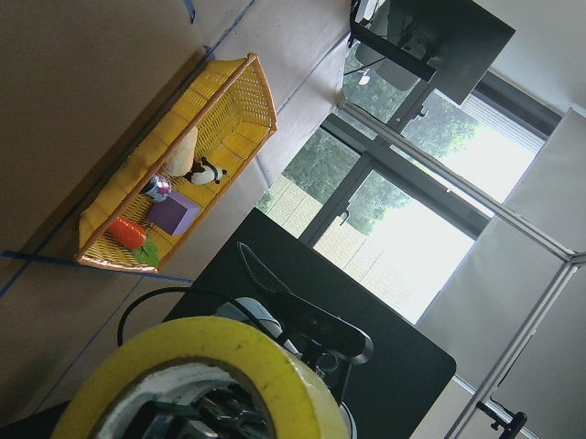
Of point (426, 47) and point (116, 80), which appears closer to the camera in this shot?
point (116, 80)

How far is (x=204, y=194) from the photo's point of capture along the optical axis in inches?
34.30

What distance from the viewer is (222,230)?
130.4 centimetres

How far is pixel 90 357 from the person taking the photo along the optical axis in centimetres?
105.1

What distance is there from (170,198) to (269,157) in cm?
50.7

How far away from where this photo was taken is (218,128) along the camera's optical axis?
2.694 feet

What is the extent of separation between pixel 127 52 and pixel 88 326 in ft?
2.120

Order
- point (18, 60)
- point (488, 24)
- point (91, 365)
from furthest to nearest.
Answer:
1. point (91, 365)
2. point (488, 24)
3. point (18, 60)

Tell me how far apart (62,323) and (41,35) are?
1.931ft

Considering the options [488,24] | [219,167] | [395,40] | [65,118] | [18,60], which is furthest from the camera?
[395,40]

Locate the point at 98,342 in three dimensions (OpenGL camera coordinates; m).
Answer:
(-0.473, -0.293, -1.032)

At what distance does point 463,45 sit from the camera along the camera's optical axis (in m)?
1.104

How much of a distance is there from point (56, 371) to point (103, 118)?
0.660 m

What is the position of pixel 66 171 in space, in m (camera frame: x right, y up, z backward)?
(-0.295, 0.066, -0.552)

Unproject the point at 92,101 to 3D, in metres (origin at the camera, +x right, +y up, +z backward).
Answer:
(-0.242, 0.145, -0.515)

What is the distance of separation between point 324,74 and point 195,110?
644mm

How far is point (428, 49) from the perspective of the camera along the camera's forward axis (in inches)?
48.36

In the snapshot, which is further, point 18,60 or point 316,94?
point 316,94

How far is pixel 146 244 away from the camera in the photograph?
2.551 feet

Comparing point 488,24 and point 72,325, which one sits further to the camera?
point 488,24

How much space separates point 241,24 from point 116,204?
1.126 feet

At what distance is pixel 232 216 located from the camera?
50.95 inches

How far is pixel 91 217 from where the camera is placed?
2.024 feet
